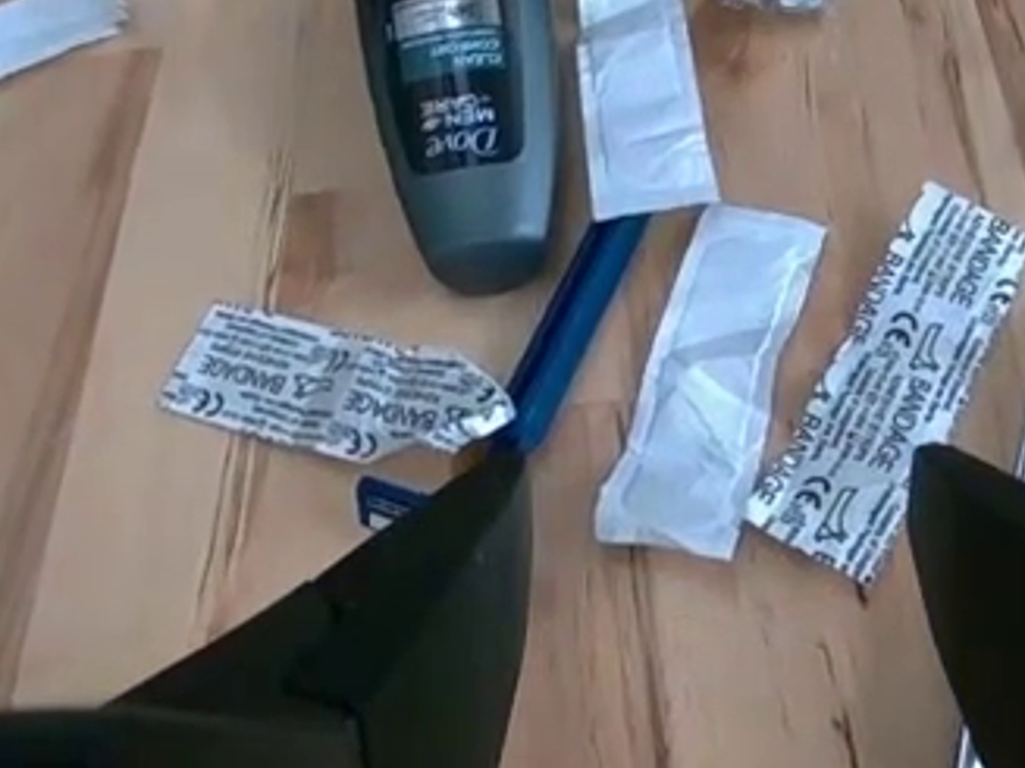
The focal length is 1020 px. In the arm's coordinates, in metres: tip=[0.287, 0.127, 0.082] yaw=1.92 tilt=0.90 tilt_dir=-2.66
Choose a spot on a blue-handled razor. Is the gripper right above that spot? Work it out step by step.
Blue-handled razor: pixel (578, 327)
Going straight down, the gripper lands at: (778, 659)
Offset right in the image ≈ -0.038 m
Offset up in the image ≈ 0.068 m
Image right, in the arm's axes = (cos(yaw), sin(yaw)) = (cos(1.92), sin(1.92)) = (-0.342, 0.940)
Image up, in the arm's axes = (-sin(yaw), cos(yaw)) = (-0.940, -0.342)
Move = offset right × image right + offset up × image up = -0.038 × (-0.342, 0.940) + 0.068 × (-0.940, -0.342) = (-0.051, -0.059) m
Goal = tip + move = (0.287, 0.127) + (-0.051, -0.059) = (0.236, 0.068) m
Distance to move = √((-0.051)² + (-0.059)²) = 0.078 m
Lined up (within 0.02 m)? 0.078 ≥ 0.02, so no
